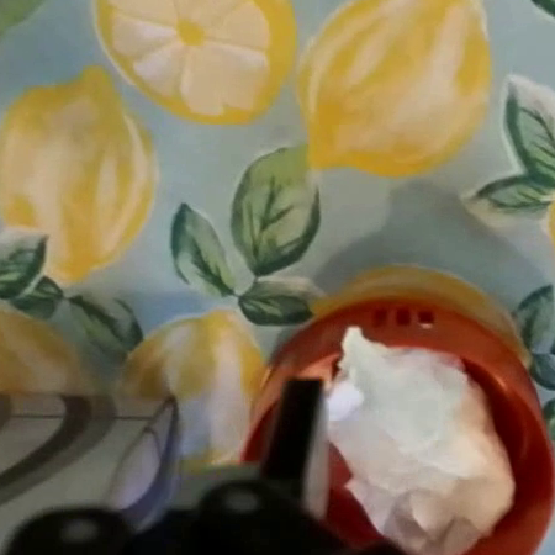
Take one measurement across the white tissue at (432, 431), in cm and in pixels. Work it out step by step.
True size ~ 6.0 cm
Edge pixels: (347, 464), (487, 411)
Size in the image = sqrt((487 - 347)**2 + (464 - 411)**2) = 150 px
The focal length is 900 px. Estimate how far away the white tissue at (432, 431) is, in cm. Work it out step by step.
Distance = focal length * true size / size in the image = 900 * 6.0 / 150 = 36.0 cm
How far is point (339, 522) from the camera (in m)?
0.400
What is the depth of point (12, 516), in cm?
29.7
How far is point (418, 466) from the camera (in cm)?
36.0
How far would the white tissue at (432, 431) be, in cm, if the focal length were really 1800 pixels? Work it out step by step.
Distance = focal length * true size / size in the image = 1800 * 6.0 / 150 = 72.0 cm
